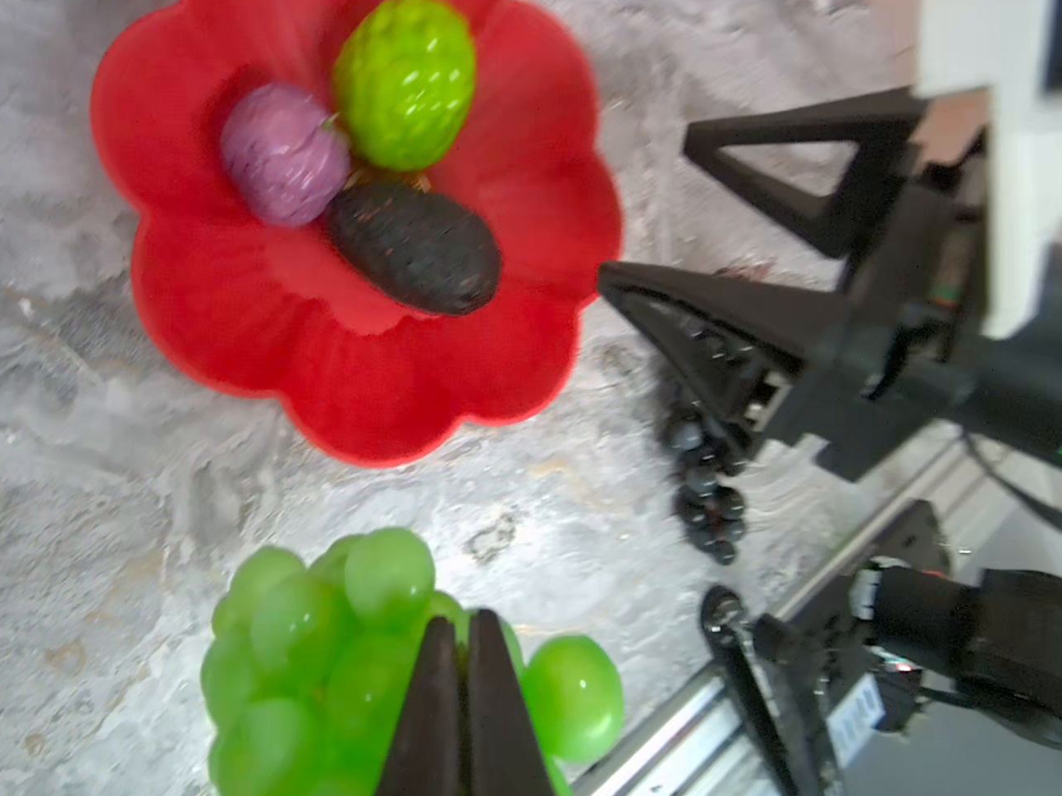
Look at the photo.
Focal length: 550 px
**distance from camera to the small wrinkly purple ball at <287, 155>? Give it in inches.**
Roughly 9.5 in

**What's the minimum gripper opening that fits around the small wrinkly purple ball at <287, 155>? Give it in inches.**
Roughly 1.9 in

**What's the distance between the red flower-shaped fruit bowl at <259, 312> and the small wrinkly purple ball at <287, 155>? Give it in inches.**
Roughly 2.9 in

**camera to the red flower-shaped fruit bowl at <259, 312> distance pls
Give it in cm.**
Roughly 27.1 cm

